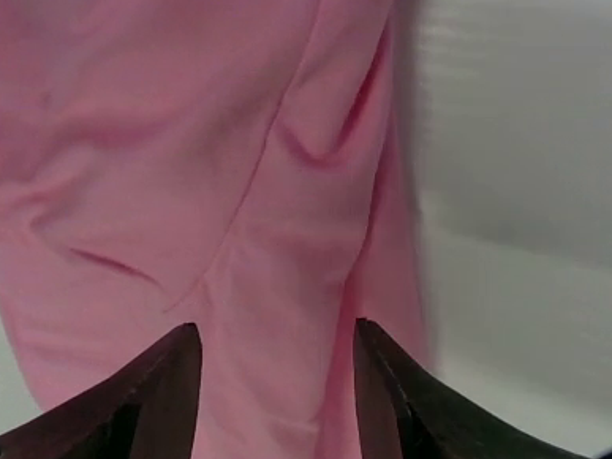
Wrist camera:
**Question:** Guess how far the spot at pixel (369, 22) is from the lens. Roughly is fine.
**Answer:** Roughly 0.14m.

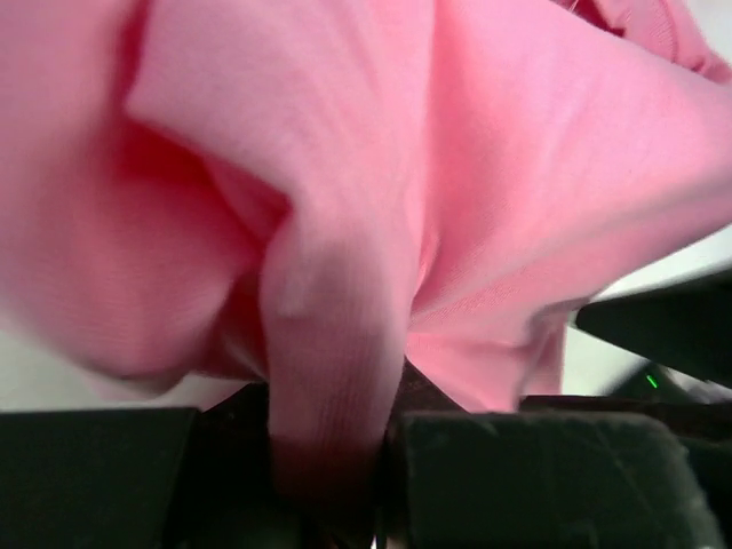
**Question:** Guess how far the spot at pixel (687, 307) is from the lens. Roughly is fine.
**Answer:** Roughly 0.19m.

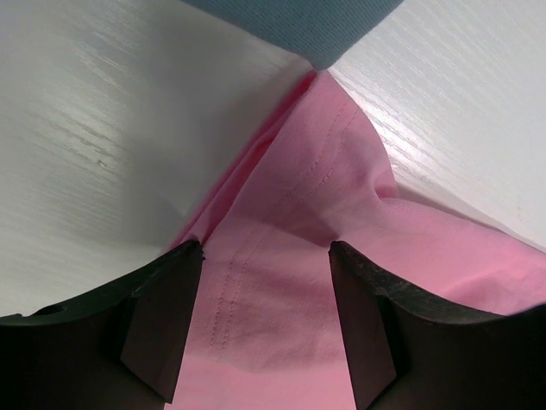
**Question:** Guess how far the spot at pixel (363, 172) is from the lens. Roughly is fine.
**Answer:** Roughly 0.14m.

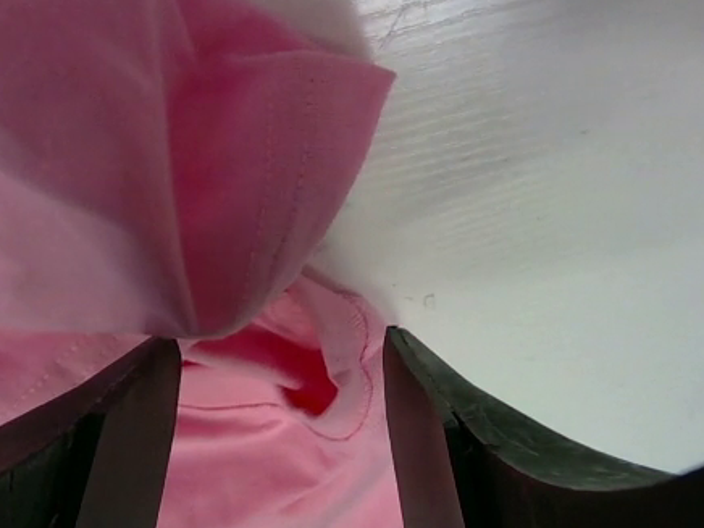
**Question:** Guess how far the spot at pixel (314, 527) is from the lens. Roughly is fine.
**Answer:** Roughly 0.24m.

